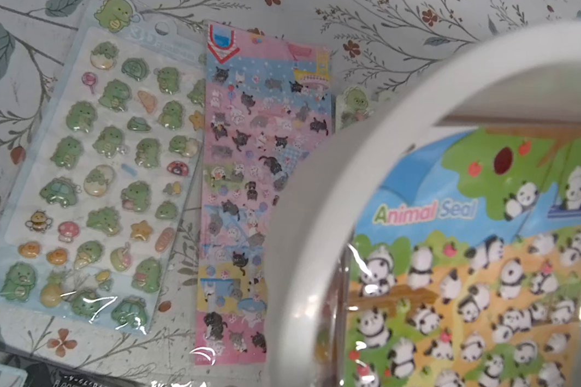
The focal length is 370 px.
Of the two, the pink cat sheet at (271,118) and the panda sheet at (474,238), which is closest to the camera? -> panda sheet
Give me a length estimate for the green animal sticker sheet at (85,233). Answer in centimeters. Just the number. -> 19.3
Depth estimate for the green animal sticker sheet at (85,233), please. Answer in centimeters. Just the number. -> 22.1
